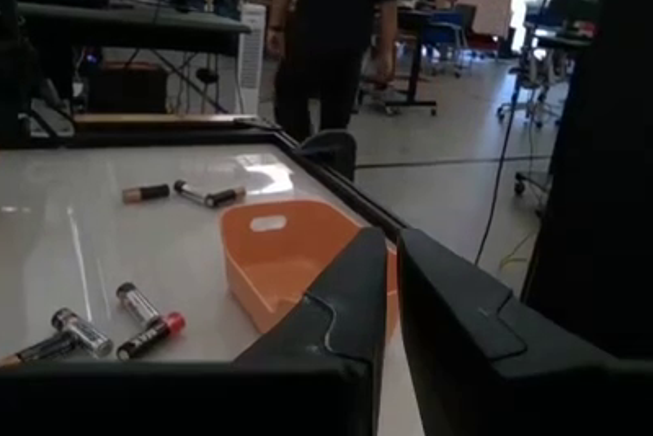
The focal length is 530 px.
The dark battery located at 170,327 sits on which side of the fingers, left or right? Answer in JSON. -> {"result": "left"}
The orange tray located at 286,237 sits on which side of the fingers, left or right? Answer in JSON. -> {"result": "left"}
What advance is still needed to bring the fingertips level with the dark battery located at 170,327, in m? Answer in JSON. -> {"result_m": 0.196}
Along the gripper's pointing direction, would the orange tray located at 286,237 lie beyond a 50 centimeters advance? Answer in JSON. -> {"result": false}
